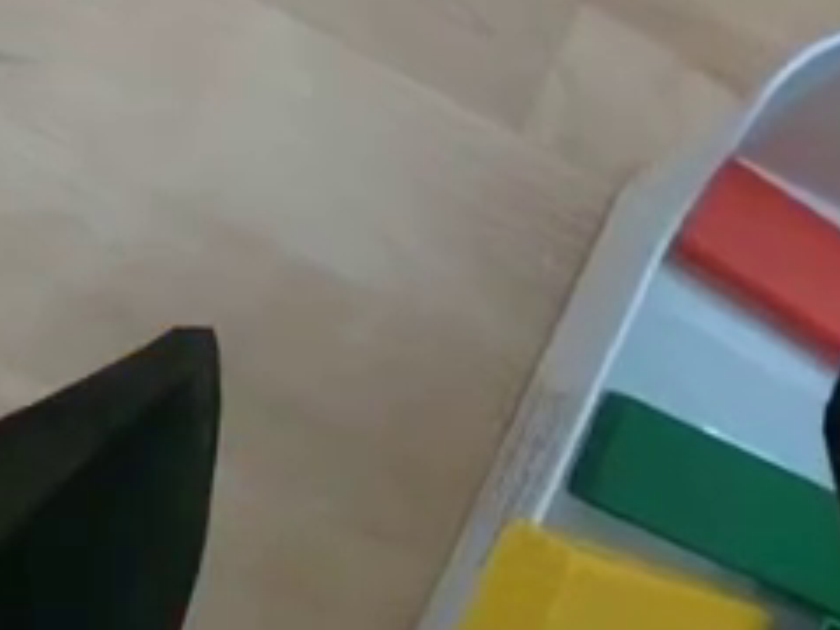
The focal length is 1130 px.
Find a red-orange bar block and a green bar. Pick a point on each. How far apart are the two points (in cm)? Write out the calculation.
Red-orange bar block: at (761, 243), depth ≈ 24.2 cm
Green bar: at (659, 470), depth ≈ 23.9 cm
Offset in the image plane ≈ 5.3 cm
Depth offset = 24.2 − 23.9 = 0.3 cm
Straight-line distance = √(offset in the image plane² + depth offset²) = √(5.3² + 0.3²) = 5.3 cm
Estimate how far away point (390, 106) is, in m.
0.25
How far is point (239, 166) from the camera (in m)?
0.24
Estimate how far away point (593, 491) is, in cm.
23.8
